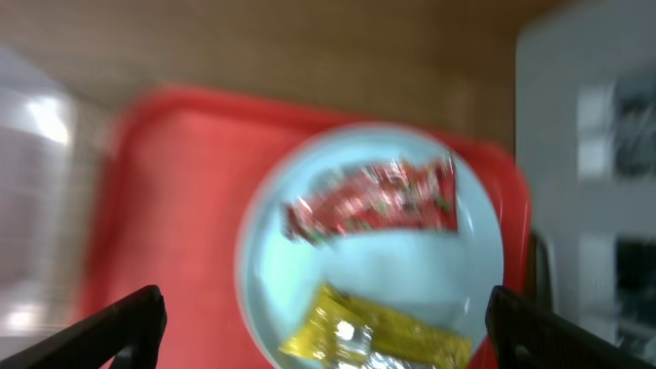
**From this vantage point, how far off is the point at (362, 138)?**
Depth: 229 mm.

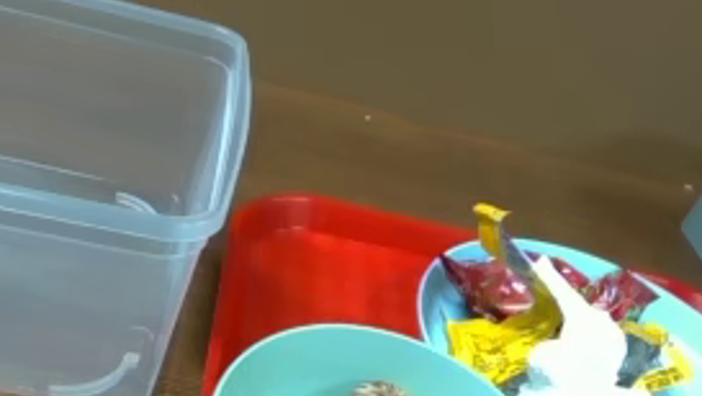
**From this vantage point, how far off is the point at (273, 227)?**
Depth: 442 mm.

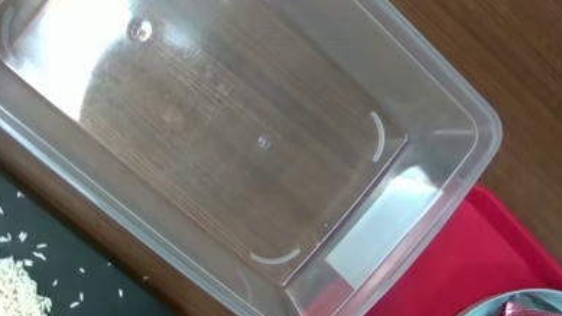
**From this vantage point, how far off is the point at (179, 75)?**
Depth: 347 mm.

